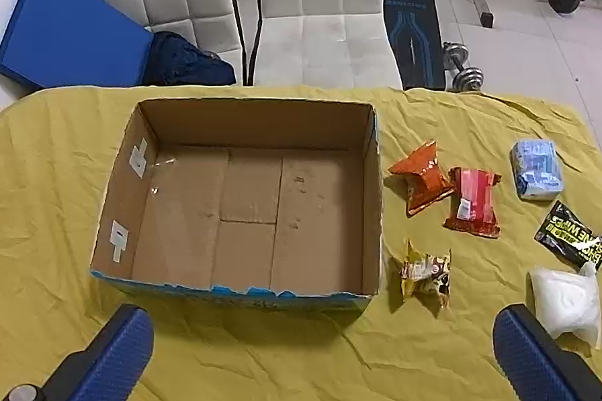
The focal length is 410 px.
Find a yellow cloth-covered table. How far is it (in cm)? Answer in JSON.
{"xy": [252, 399], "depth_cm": 44.0}
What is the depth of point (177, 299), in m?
0.497
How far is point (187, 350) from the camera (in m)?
0.467
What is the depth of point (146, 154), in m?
0.556
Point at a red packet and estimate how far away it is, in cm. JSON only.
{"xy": [474, 201], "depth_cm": 55.0}
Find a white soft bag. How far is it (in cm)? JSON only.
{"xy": [567, 303], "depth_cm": 45.1}
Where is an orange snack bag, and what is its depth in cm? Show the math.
Position in the image: (418, 175)
Endpoints: (409, 154), (433, 203)
Apparent size = √((433 − 409)² + (203 − 154)²) = 55 px
Actual size ≈ 7.8 cm
Depth = focal length × actual size ÷ apparent size = 410 × 7.8 ÷ 55 = 58.1 cm
